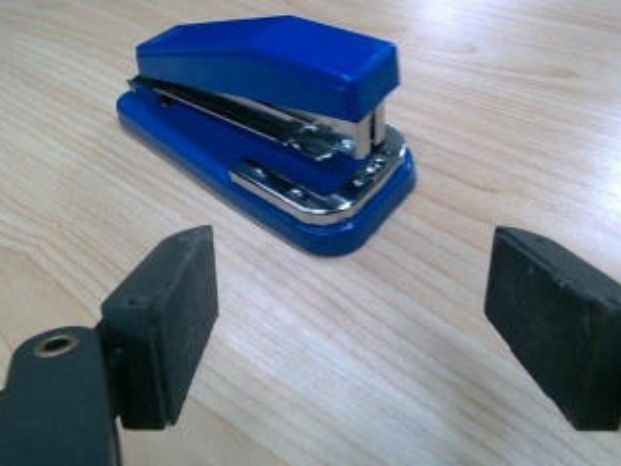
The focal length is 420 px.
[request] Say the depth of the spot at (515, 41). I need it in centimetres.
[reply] 22.0
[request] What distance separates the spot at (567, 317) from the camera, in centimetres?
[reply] 7.1
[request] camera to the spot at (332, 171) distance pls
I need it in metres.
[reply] 0.142
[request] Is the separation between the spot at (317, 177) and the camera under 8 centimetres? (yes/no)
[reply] No
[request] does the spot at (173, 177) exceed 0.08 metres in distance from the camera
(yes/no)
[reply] Yes
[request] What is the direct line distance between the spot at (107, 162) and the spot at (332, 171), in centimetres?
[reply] 10.3
